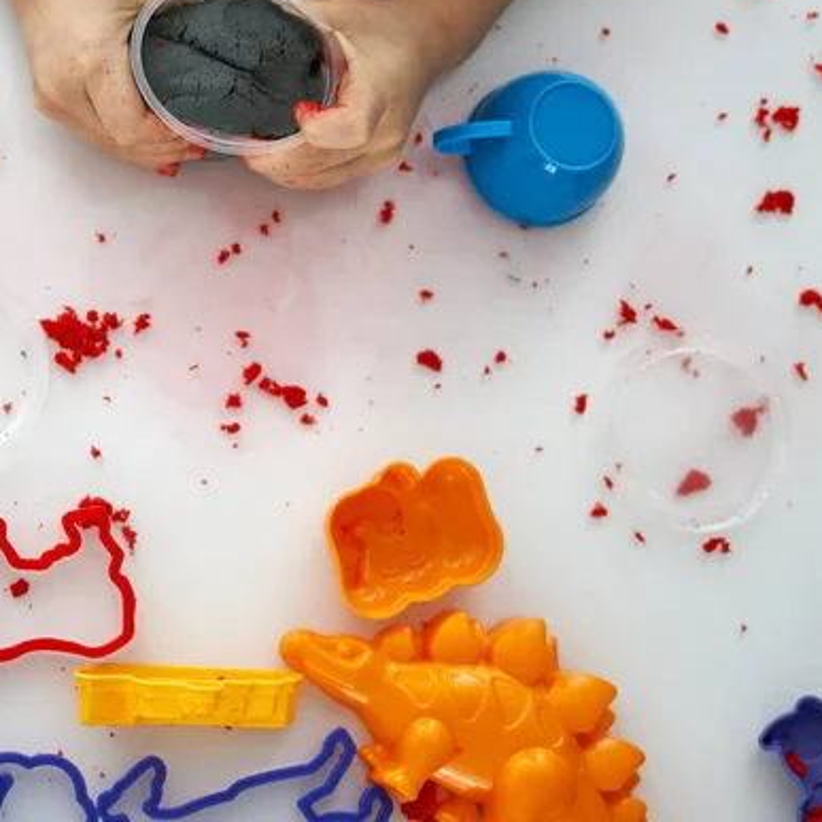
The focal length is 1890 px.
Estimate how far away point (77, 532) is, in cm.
71.2
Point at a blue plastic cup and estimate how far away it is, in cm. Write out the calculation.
Position in the image: (540, 147)
Edge pixels: (438, 151), (621, 137)
Size in the image = sqrt((621 - 438)^2 + (151 - 137)^2) = 184 px
True size ≈ 6.8 cm
Depth = focal length * true size / size in the image = 1890 * 6.8 / 184 = 69.8 cm
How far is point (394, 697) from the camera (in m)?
0.70
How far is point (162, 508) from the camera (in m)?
0.72
